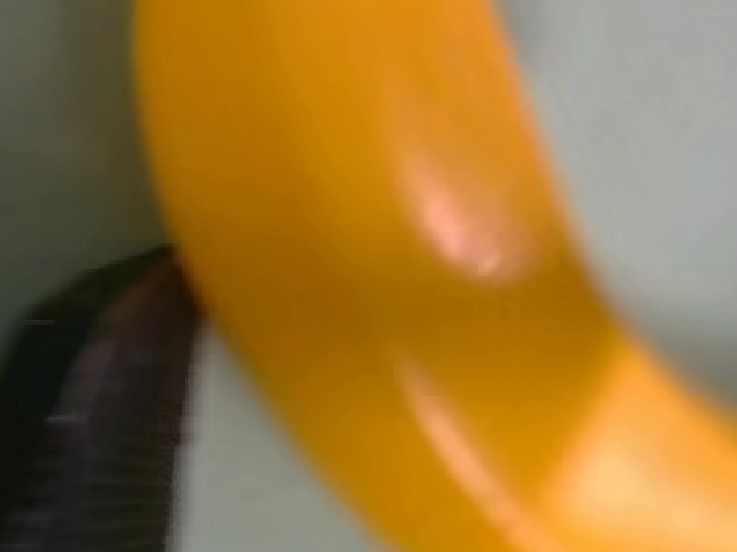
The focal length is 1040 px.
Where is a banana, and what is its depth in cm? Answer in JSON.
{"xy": [368, 217], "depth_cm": 8.5}
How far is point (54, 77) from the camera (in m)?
0.092
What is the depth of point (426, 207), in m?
0.086
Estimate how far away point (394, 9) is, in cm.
8.5
